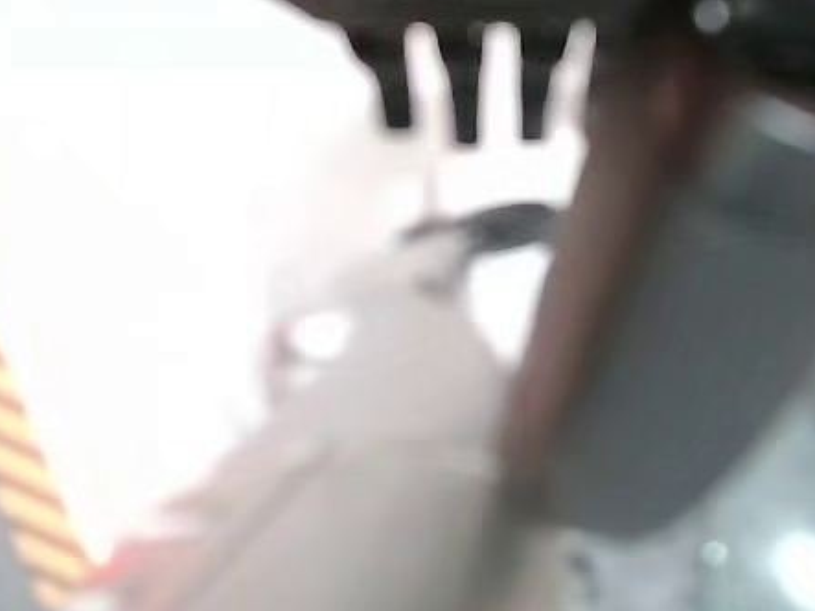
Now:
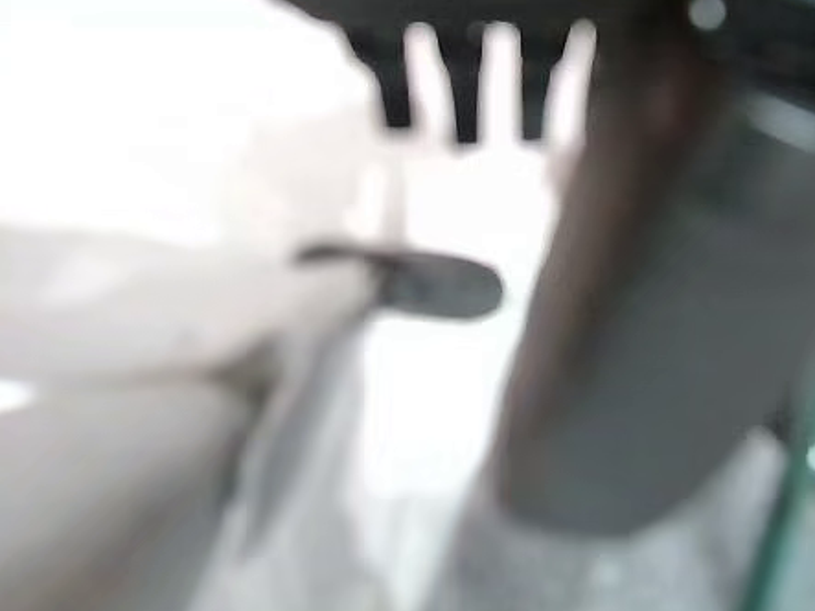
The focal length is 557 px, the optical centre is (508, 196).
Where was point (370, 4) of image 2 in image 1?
on the gripper
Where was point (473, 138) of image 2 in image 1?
on the gripper
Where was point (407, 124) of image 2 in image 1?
on the gripper
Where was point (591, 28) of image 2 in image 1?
on the gripper
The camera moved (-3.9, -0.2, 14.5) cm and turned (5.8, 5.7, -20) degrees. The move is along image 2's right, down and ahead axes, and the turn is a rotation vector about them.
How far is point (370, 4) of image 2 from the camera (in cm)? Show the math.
Match in image 1: it moves with the camera, so can't triangulate
Estimated depth ~ 7.8 cm
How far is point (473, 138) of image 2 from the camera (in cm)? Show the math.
Match in image 1: it moves with the camera, so can't triangulate
Estimated depth ~ 18.3 cm
